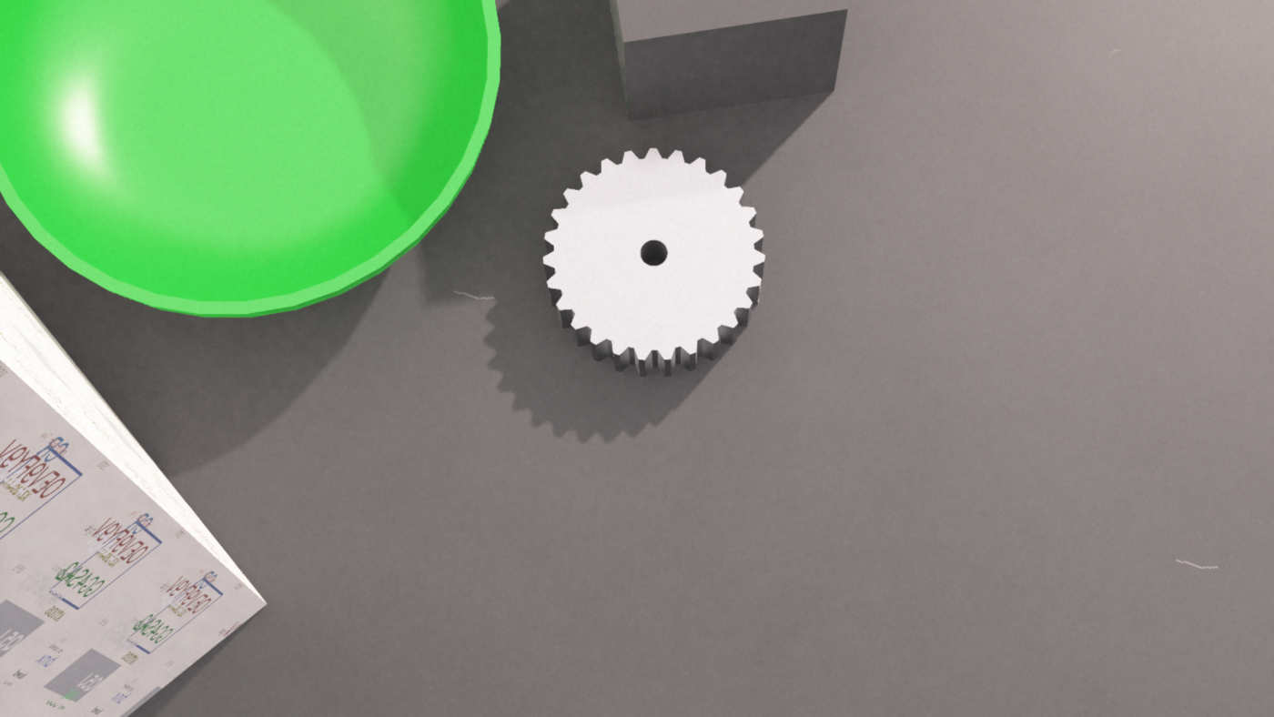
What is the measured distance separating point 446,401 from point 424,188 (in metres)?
0.052

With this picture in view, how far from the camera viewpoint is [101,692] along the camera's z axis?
1.764 feet

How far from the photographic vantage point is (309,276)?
58.3 centimetres

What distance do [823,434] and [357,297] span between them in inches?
4.74

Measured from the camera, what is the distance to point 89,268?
56.4cm

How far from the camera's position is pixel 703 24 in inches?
21.93

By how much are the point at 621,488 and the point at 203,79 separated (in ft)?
0.490

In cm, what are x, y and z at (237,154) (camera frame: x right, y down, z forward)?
(-10.0, -5.1, 60.3)

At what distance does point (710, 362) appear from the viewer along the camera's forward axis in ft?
1.938

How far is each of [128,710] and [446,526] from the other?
0.284 ft

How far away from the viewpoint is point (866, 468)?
1.914 feet

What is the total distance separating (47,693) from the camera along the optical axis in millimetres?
509

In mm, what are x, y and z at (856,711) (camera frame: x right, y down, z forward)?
(52, 84, 568)

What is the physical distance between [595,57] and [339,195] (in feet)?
0.243

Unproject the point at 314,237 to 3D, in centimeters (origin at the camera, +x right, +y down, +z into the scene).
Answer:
(-8.0, -3.0, 59.4)

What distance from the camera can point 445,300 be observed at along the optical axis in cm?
59.6

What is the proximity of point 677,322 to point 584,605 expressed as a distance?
0.235ft

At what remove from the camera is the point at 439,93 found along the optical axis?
598 mm
